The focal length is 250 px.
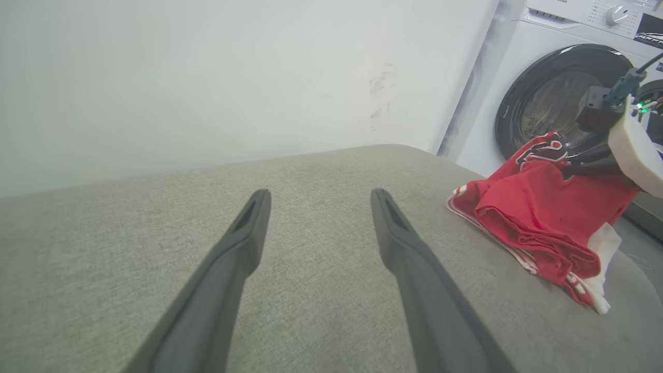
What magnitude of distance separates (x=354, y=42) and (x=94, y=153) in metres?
0.57

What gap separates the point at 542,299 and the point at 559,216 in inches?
4.32

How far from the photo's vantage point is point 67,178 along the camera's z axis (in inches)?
15.18

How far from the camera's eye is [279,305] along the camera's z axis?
175 millimetres

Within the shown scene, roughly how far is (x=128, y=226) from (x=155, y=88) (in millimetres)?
299

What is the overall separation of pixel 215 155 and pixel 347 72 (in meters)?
0.38

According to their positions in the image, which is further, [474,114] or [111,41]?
[474,114]

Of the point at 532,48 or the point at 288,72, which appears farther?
the point at 532,48

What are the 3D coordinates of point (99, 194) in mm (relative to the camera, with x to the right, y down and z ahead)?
(-239, 16, 253)

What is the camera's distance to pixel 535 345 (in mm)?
194

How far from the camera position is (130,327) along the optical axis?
5.62 inches

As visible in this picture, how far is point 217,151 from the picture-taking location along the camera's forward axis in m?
0.52

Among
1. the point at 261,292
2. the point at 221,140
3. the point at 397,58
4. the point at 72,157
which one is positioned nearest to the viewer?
the point at 261,292

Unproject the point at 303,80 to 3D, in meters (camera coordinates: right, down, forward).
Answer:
(-0.063, -0.223, 0.576)

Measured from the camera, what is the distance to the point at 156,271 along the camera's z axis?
0.18m

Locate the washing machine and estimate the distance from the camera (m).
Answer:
(549, 103), 0.873 m

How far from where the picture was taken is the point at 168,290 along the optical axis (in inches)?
6.60

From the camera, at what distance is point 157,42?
0.39 meters
